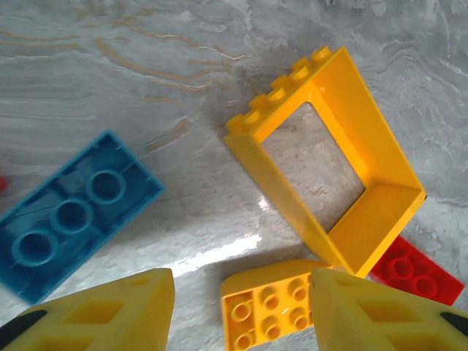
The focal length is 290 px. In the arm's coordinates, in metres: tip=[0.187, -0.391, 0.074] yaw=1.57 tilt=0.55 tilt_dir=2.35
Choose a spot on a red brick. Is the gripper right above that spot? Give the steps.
Red brick: pixel (413, 271)
Where the gripper would land: (197, 238)
Gap right in the picture ~ 0.134 m
Gap up in the picture ~ -0.032 m
Picture right, in the arm's axes = (cos(yaw), sin(yaw)) = (cos(1.57), sin(1.57)) = (0.001, 1.000)
Picture up, in the arm's axes = (-sin(yaw), cos(yaw)) = (-1.000, 0.001)
Move = gap right * picture right + gap up * picture up = 0.134 * (0.001, 1.000) + (-0.032) * (-1.000, 0.001) = (0.032, 0.134) m
New position = tip + move = (0.187, -0.391) + (0.032, 0.134) = (0.219, -0.257) m
Length of the move = sqrt(0.032**2 + 0.134**2) = 0.138 m
Lined up (within 0.02 m)? 0.138 >= 0.02, so no
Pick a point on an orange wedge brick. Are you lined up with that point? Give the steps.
Orange wedge brick: pixel (273, 307)
Where the gripper would land: (197, 238)
Gap right in the picture ~ 0.032 m
Gap up in the picture ~ -0.032 m
Picture right, in the arm's axes = (cos(yaw), sin(yaw)) = (cos(1.57), sin(1.57)) = (0.001, 1.000)
Picture up, in the arm's axes = (-sin(yaw), cos(yaw)) = (-1.000, 0.001)
Move = gap right * picture right + gap up * picture up = 0.032 * (0.001, 1.000) + (-0.032) * (-1.000, 0.001) = (0.032, 0.032) m
New position = tip + move = (0.187, -0.391) + (0.032, 0.032) = (0.219, -0.359) m
Length of the move = sqrt(0.032**2 + 0.032**2) = 0.045 m
Lined up (within 0.02 m)? 0.045 >= 0.02, so no
